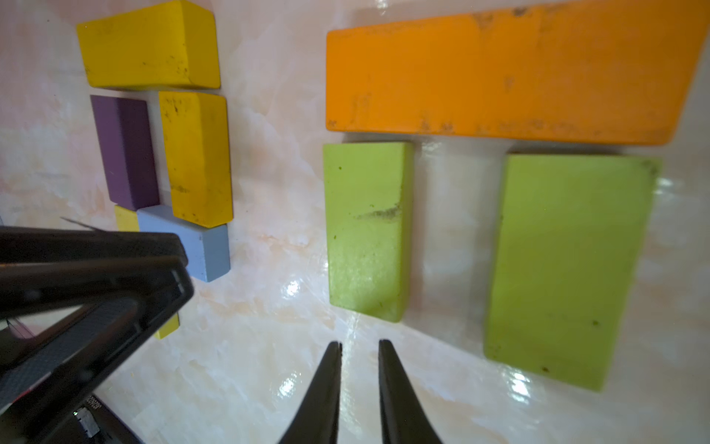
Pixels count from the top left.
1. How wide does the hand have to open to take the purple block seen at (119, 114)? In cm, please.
~3.0 cm
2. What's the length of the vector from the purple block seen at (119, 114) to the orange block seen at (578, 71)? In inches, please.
~7.9 in
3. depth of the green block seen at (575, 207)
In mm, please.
~63 mm
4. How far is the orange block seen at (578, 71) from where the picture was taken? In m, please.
~0.058 m
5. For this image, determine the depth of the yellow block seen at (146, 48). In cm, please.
~11.6 cm
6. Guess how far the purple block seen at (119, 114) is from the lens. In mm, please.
~138 mm
